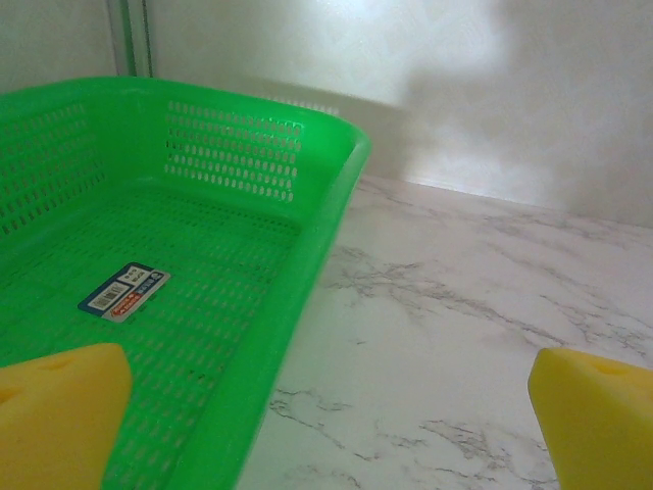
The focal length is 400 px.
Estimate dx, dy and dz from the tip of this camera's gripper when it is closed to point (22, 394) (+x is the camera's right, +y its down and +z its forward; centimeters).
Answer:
(-5.3, -0.3, -2.7)

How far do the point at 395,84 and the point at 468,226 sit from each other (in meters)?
0.174

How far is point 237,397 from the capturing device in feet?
0.443

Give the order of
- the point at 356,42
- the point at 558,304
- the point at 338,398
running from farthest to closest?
1. the point at 356,42
2. the point at 558,304
3. the point at 338,398

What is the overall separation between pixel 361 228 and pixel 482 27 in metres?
0.233

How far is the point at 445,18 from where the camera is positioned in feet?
1.294

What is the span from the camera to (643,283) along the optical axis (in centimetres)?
38.0

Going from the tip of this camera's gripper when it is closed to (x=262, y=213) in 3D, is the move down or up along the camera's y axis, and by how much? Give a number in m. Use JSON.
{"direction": "up", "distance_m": 0.057}

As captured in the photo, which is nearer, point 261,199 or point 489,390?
point 489,390

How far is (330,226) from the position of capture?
0.724 ft

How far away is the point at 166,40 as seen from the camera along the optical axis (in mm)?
446

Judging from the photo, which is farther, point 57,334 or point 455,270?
point 455,270

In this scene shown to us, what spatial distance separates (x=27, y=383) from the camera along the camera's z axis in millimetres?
72

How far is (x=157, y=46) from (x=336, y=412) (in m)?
0.437

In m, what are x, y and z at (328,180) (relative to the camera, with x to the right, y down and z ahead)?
(0.002, -0.053, 0.336)

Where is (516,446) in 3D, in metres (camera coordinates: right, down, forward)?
(0.108, 0.115, 0.223)

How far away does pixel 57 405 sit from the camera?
7.2 centimetres

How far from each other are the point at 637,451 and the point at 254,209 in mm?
333

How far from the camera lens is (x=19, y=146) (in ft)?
0.887

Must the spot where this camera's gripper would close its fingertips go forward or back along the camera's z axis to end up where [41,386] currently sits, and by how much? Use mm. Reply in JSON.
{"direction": "back", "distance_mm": 24}

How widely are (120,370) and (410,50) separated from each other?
421 millimetres

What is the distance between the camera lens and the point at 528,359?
0.279m

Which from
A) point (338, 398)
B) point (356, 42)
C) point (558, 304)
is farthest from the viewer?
point (356, 42)

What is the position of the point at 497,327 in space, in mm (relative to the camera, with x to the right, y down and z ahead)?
(131, 64, 302)

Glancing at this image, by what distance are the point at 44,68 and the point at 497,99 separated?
430 millimetres

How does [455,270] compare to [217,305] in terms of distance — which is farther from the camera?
[455,270]

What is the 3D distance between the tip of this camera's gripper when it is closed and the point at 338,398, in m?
0.152
